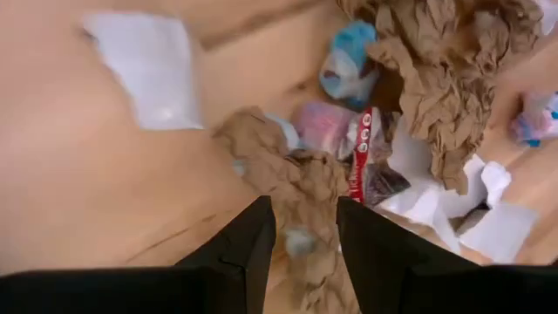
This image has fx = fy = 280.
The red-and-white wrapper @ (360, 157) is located 7.0 centimetres from the end effector's fingertips.
